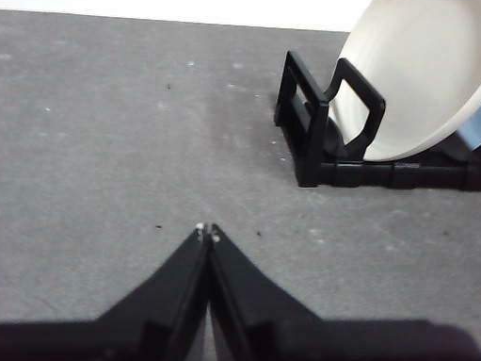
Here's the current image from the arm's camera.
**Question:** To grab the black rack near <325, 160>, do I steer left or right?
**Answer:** I'd say right.

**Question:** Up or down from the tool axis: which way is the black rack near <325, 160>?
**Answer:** It's down in the gripper's frame.

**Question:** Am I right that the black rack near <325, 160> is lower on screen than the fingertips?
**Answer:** No.

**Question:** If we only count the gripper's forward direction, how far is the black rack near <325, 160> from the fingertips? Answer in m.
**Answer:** Roughly 0.226m.

